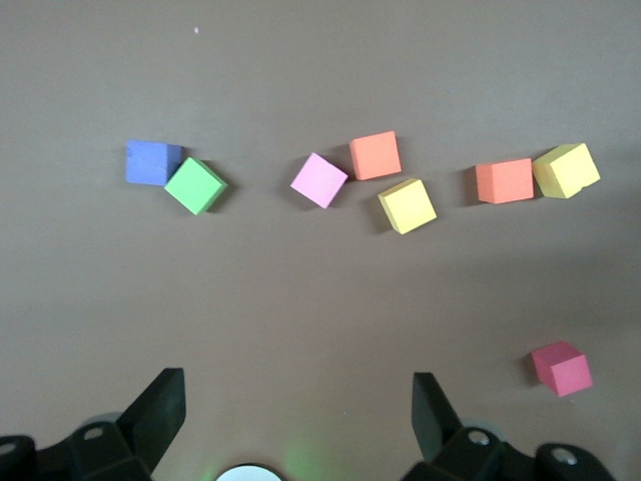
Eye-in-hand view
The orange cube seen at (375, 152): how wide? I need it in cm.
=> Looks like 6.6 centimeters.
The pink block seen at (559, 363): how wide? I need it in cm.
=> Looks like 8.6 centimeters.
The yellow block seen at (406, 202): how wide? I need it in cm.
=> Looks like 6.4 centimeters.
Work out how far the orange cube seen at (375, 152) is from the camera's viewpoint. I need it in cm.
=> Maybe 56.7 centimeters.
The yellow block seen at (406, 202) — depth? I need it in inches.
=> The camera is 22.9 inches from the yellow block seen at (406, 202).
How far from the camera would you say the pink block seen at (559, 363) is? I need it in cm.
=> I'd estimate 63.8 centimeters.
